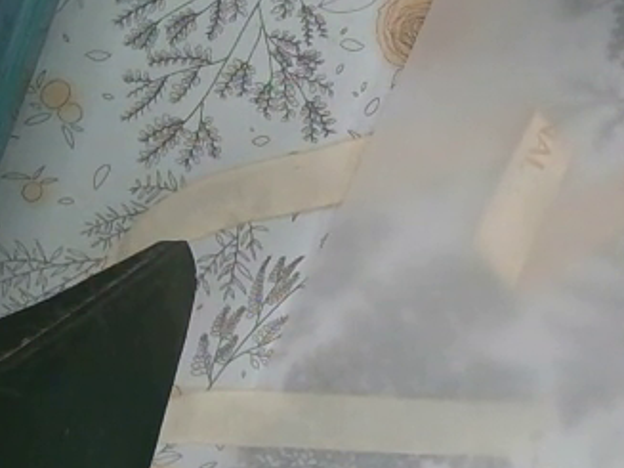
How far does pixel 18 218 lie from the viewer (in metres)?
0.336

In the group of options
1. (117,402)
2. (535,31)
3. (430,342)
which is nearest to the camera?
(117,402)

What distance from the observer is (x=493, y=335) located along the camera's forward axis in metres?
0.330

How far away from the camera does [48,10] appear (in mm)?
315

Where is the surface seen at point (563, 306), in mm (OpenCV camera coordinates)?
(112, 33, 326)

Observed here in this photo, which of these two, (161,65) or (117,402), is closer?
(117,402)

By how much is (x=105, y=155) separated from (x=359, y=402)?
6.01 inches

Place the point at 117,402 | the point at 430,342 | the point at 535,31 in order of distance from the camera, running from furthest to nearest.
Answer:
the point at 430,342 > the point at 535,31 > the point at 117,402

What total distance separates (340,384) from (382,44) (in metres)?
0.149

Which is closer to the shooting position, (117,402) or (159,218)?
(117,402)

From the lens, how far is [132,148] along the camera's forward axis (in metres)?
0.329

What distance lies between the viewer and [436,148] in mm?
320

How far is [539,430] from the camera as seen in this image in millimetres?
334

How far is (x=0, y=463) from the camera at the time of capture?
3.54 inches

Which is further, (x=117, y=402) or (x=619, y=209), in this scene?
(x=619, y=209)

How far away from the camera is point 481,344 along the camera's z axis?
330mm

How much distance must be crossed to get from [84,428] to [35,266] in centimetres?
24.4

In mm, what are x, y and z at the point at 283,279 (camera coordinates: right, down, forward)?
(-12, 19, 333)

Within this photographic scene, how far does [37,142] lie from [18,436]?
0.852 ft

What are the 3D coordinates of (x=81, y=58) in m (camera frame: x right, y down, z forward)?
(-0.096, -0.074, 0.326)

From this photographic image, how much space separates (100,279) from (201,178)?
20.7 cm

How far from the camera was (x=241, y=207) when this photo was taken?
33.0cm

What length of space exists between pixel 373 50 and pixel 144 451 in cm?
22.3
